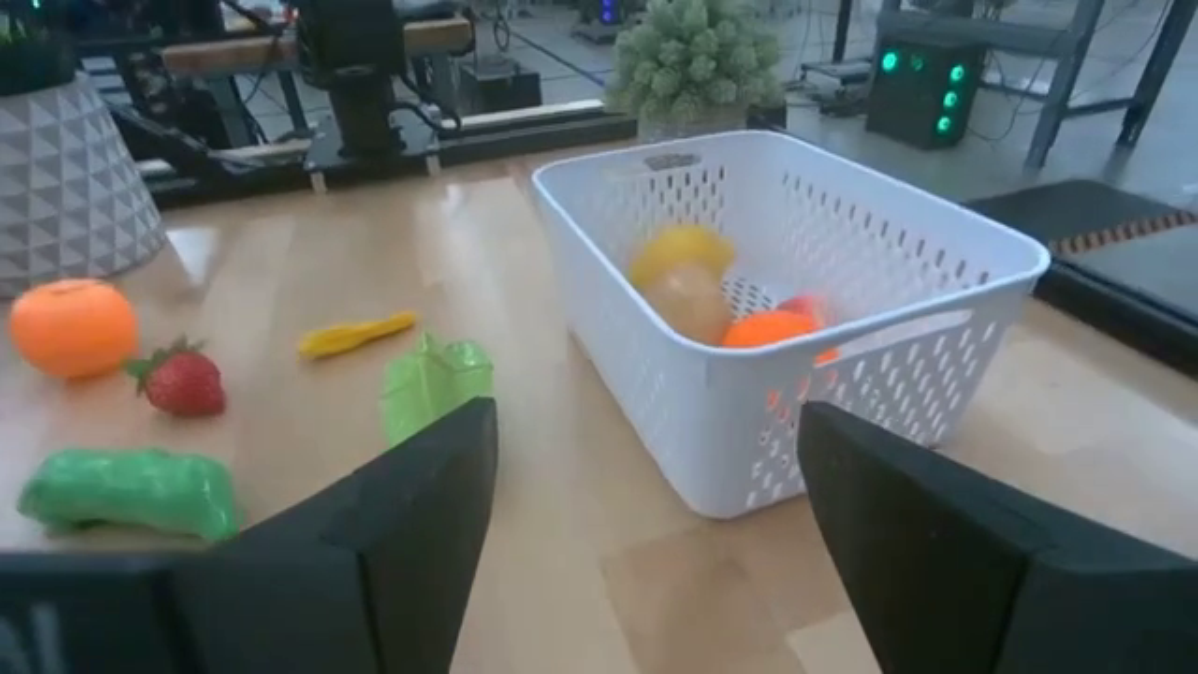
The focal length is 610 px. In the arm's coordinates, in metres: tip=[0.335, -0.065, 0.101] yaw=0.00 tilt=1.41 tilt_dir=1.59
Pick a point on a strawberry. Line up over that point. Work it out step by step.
Strawberry: at (176, 375)
Spot straight below the gripper: below the image
Error right in the image ≈ -0.220 m
Error up in the image ≈ 0.156 m
Image right, in the arm's axes = (cos(yaw), sin(yaw)) = (cos(0.00), sin(0.00)) = (1.000, 0.000)
Image up, in the arm's axes = (-sin(yaw), cos(yaw)) = (0.000, 1.000)
Move = error right * image right + error up * image up = -0.220 * (1.000, 0.000) + 0.156 * (0.000, 1.000) = (-0.220, 0.156) m
New position = tip + move = (0.335, -0.065) + (-0.220, 0.156) = (0.115, 0.091) m
Distance to move = sqrt((-0.220)^2 + 0.156^2) = 0.270 m
Lined up already (within 0.02 m)? 0.270 >= 0.02, so no
